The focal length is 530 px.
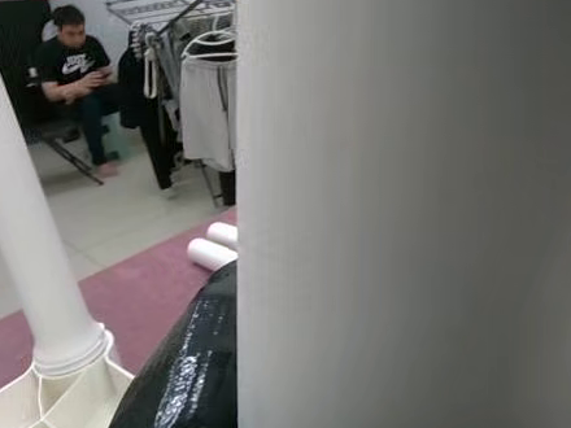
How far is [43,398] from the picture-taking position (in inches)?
15.36

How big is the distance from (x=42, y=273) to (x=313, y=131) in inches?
13.88

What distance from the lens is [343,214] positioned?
0.06 metres

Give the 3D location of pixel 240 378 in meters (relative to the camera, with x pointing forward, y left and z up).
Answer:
(0.060, 0.005, -0.019)

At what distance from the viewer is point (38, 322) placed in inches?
14.71

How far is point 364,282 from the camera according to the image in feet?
0.20

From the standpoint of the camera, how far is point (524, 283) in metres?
0.06

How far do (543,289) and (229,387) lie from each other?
38 millimetres

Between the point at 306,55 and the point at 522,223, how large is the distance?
0.102ft

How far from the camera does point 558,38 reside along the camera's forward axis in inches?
2.06

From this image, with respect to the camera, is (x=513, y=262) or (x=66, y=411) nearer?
(x=513, y=262)

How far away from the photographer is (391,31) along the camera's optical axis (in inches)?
2.14

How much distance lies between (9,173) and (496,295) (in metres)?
0.36

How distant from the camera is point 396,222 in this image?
5.9 cm

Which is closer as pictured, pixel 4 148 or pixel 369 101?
pixel 369 101

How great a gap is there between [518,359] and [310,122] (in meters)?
0.04

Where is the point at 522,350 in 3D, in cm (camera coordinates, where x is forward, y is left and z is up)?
(6.2, -2.8, -1.6)

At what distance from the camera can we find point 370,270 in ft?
0.20

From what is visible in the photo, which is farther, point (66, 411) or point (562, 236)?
point (66, 411)

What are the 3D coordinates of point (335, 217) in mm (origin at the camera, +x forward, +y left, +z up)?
(61, -6, 0)
